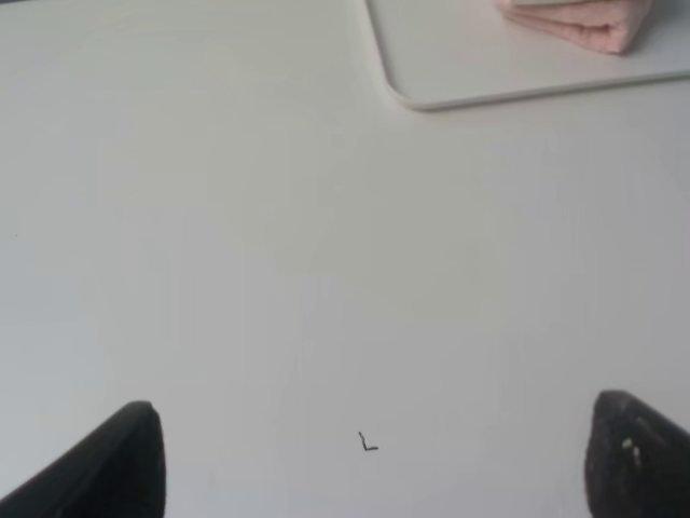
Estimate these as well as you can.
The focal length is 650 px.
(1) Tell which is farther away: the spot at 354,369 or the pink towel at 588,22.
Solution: The pink towel at 588,22.
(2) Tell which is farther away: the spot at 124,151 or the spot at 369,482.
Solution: The spot at 124,151.
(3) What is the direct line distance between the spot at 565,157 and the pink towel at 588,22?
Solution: Roughly 0.123 meters.
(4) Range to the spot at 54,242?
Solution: Roughly 0.460 meters.
